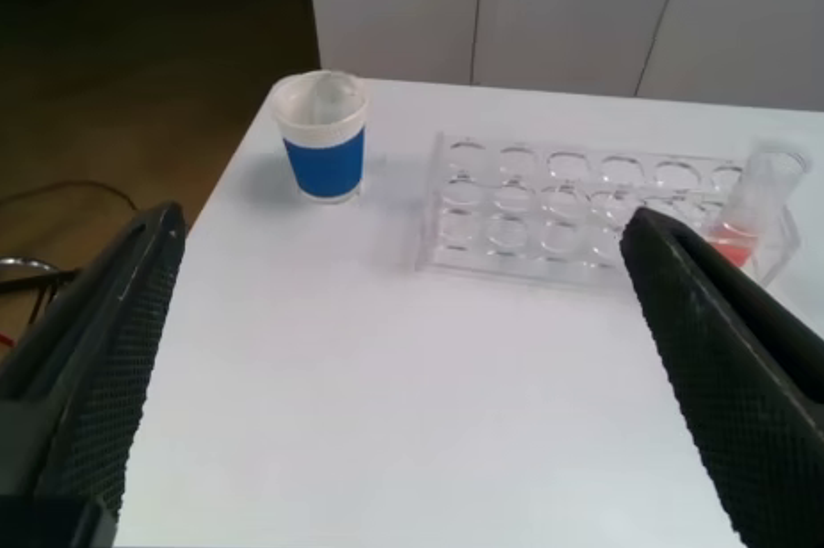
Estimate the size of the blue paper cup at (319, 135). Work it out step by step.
Real size ≈ 10.9 cm
Opposite edges: (319, 72), (319, 201)
Size in pixels = 201 − 72 = 129 px
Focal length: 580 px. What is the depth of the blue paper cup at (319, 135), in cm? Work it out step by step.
Depth = focal length × real size / size in pixels = 580 × 10.9 / 129 = 49.0 cm
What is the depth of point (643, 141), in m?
0.531
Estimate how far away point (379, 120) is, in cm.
58.3
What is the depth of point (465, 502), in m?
0.337
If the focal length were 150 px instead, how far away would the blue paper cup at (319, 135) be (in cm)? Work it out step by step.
Depth = focal length × real size / size in pixels = 150 × 10.9 / 129 = 12.7 cm
